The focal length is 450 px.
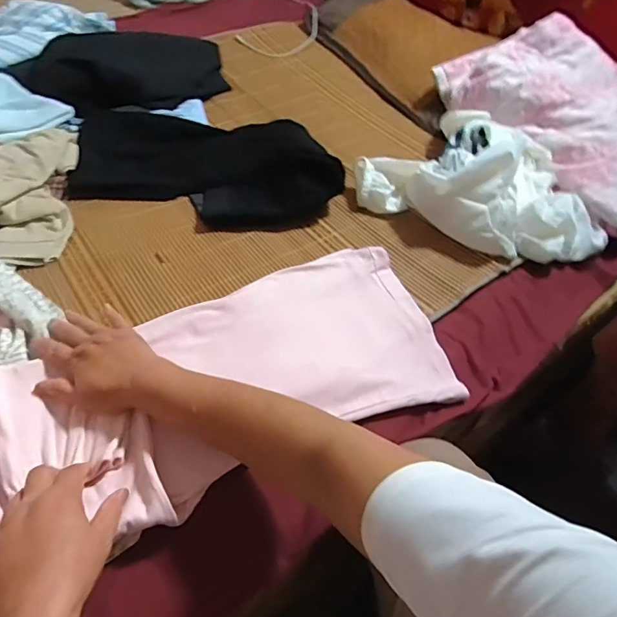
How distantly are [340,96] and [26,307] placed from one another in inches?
32.78

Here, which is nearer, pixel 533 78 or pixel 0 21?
pixel 533 78

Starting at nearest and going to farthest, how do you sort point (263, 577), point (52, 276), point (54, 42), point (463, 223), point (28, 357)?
point (263, 577) < point (28, 357) < point (52, 276) < point (463, 223) < point (54, 42)

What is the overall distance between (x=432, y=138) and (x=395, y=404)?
652mm

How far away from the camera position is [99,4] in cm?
122.1

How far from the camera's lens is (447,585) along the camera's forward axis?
25.1 centimetres

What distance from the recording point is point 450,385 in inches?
22.17

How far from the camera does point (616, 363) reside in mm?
692

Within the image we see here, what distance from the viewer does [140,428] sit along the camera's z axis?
1.537 ft

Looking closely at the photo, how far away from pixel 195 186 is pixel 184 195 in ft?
0.081

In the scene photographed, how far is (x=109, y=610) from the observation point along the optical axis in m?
0.377

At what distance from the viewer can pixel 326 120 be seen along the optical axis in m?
1.009

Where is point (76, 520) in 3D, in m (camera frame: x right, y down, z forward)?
(-0.187, 0.172, 0.354)

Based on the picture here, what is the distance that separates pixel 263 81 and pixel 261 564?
3.349 feet

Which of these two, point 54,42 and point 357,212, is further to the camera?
point 54,42

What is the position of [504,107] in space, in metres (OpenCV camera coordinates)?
(0.363, -0.375, 0.864)

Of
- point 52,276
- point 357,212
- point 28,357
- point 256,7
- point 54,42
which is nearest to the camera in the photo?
point 28,357

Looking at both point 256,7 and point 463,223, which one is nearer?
point 463,223

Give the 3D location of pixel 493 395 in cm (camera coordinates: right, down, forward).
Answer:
(23.8, 11.3, 58.9)

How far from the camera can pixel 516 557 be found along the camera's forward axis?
0.233 m

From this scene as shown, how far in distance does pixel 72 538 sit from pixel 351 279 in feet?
1.489

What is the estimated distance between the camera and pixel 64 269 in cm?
63.3
